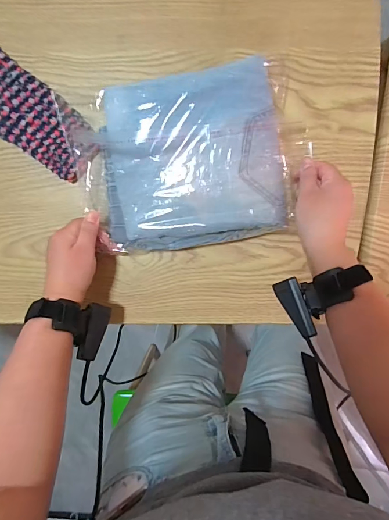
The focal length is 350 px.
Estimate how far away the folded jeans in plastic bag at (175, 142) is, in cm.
43.1
